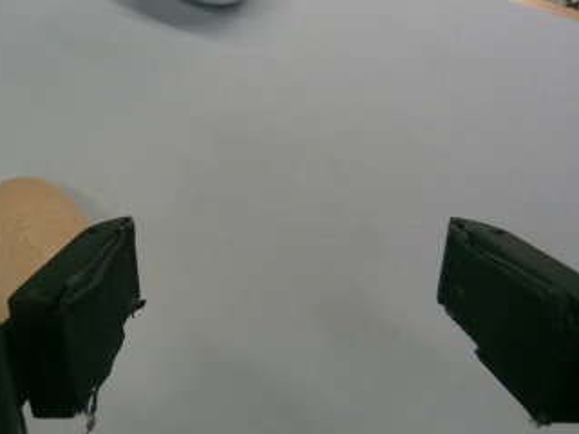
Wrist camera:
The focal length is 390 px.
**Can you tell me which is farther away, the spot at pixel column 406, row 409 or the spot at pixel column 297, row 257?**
the spot at pixel column 297, row 257

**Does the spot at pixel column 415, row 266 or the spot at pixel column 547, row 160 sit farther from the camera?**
the spot at pixel column 547, row 160

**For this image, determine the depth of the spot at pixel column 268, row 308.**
0.196 meters

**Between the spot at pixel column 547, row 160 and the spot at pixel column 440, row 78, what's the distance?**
0.091 meters

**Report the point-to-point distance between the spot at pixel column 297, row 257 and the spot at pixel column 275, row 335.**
0.043 meters

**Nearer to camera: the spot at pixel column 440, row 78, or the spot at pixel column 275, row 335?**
the spot at pixel column 275, row 335

